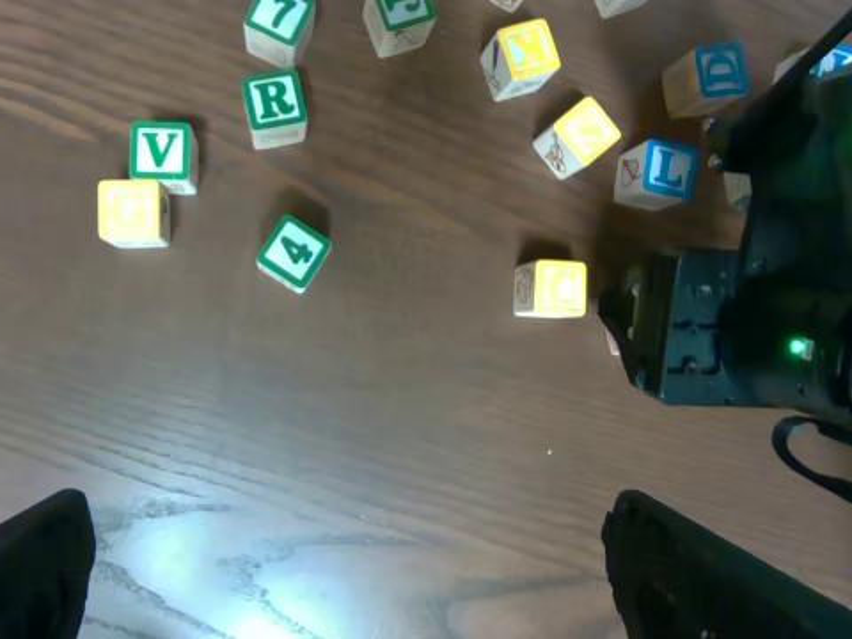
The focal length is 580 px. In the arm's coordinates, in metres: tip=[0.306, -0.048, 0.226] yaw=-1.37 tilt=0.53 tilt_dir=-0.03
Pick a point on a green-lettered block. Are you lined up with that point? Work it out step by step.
Green-lettered block: pixel (291, 256)
Where the gripper would land: (289, 403)
Gap right in the picture ≈ 0.000 m
Gap up in the picture ≈ 0.079 m
Picture right, in the arm's axes = (cos(yaw), sin(yaw)) = (cos(-1.37), sin(-1.37)) = (0.199, -0.980)
Picture up, in the arm's axes = (-sin(yaw), cos(yaw)) = (0.980, 0.199)
Move = gap right · picture right + gap up · picture up = 0.000 · (0.199, -0.980) + 0.079 · (0.980, 0.199) = (0.077, 0.016) m
Target = tip + move = (0.306, -0.048) + (0.077, 0.016) = (0.383, -0.032) m
Length of the move = √(0.077² + 0.016²) = 0.079 m
Lined up (within 0.02 m)? 0.079 ≥ 0.02, so no
